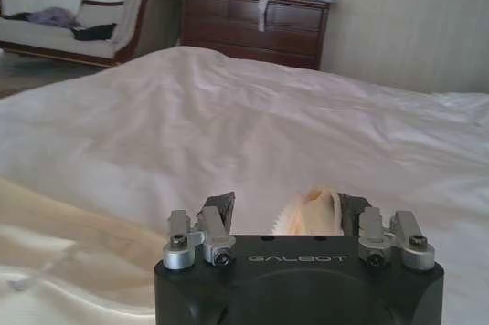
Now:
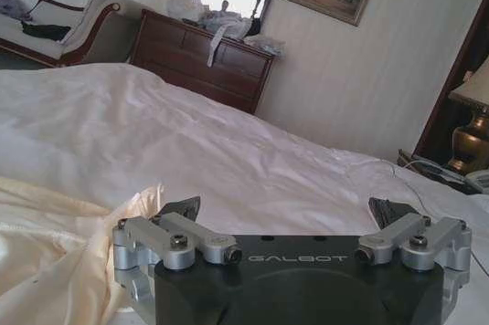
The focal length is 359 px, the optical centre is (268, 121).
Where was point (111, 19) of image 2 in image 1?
[152, 5]
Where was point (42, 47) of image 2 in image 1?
[95, 49]
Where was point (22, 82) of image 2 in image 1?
[85, 91]
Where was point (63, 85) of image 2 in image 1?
[128, 84]
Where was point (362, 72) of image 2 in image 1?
out of view
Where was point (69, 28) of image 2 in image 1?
[114, 25]
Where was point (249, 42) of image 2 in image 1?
out of view
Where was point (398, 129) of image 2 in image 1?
[483, 55]
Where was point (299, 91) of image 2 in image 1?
[361, 37]
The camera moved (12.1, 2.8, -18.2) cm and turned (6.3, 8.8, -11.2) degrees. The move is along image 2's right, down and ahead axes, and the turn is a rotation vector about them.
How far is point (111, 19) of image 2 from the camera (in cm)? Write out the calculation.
Same point in image 1: (152, 5)
Lens distortion: small
Corrected for the turn = (152, 5) rotated by (-6.3, -8.8, 11.2) degrees = (115, 16)
Disparity in x = 115 - 111 = 4 px, too small to triangulate
Depth by eye ≈ 282.6 cm
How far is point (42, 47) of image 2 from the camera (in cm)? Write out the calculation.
Same point in image 1: (95, 49)
Lens distortion: small
Corrected for the turn = (95, 49) rotated by (-6.3, -8.8, 11.2) degrees = (42, 45)
Disparity in y = 45 - 47 = -2 px, too small to triangulate
Depth by eye ≈ 282.4 cm
